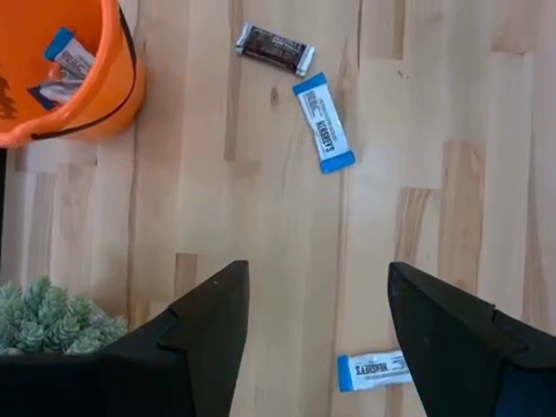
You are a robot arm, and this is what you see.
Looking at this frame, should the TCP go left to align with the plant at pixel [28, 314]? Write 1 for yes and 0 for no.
1
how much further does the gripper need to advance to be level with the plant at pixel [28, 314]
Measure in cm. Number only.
15.1
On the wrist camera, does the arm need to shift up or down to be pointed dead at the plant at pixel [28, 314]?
down
